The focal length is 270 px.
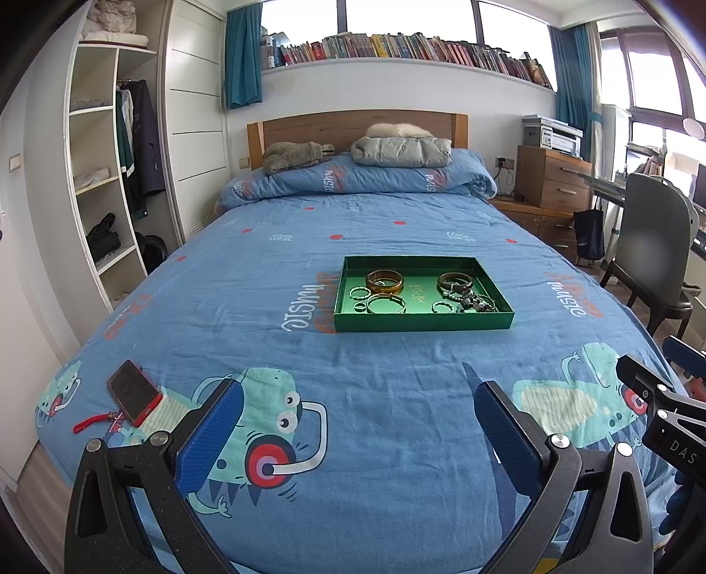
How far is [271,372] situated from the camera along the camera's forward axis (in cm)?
36.5

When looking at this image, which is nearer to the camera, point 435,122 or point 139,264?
point 139,264

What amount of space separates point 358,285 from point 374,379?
0.235 metres

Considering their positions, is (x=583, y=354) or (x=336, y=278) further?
(x=336, y=278)

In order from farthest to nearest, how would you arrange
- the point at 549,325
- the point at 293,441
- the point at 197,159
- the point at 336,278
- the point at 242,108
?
the point at 242,108 → the point at 197,159 → the point at 336,278 → the point at 549,325 → the point at 293,441

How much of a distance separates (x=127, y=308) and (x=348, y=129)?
1.674m

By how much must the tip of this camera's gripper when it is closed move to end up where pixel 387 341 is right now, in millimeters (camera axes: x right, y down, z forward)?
(43, 27, 275)

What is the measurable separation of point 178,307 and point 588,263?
257.1cm

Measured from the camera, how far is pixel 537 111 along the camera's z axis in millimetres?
1386

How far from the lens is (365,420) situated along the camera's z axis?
0.303m

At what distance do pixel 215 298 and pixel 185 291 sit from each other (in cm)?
13.1

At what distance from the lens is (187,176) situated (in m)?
1.275

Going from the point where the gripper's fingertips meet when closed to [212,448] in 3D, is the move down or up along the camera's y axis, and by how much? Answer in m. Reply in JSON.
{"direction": "down", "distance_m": 0.017}

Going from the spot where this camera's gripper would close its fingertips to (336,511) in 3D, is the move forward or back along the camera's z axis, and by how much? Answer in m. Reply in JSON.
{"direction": "forward", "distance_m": 0.080}

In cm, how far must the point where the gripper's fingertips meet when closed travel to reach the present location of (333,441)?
19.9

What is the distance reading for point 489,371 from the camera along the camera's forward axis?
34.3 cm

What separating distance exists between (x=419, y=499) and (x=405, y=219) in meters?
0.890

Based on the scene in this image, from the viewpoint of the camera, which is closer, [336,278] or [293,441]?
[293,441]

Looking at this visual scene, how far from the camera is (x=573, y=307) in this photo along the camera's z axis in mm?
445

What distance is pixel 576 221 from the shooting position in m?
1.365

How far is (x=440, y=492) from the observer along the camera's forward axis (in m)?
0.219

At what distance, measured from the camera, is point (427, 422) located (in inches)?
11.48

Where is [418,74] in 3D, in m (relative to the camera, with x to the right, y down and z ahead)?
(0.411, -1.568, 1.371)

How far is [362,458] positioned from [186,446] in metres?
0.246

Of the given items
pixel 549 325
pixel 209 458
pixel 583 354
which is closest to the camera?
pixel 209 458

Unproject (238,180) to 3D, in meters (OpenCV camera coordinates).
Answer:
(-0.702, -0.698, 1.357)

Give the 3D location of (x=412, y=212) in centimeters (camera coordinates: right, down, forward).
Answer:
(21.3, -35.0, 102.1)
